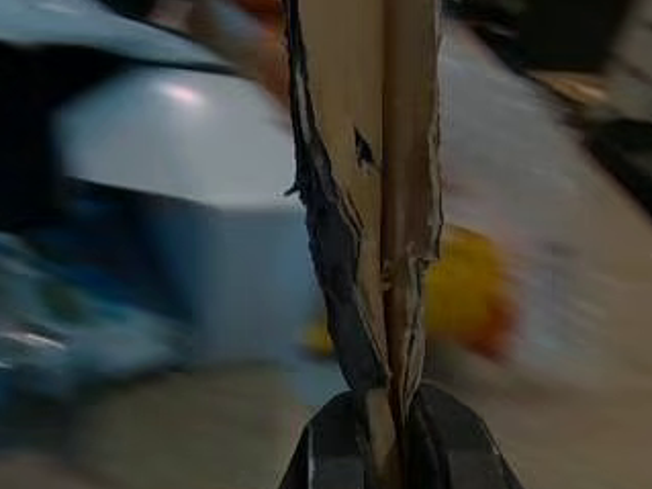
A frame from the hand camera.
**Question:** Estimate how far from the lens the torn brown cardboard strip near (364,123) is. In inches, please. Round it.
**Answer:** Its depth is about 5 in.

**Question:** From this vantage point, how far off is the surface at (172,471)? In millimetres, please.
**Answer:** Looks like 255 mm.

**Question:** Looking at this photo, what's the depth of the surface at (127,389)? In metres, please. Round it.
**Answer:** The surface at (127,389) sits about 0.28 m away.

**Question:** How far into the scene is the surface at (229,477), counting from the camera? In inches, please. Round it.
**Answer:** It's about 10 in away.

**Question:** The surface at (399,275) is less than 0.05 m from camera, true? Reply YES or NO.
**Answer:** NO.

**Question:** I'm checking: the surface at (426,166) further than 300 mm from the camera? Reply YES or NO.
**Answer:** NO.

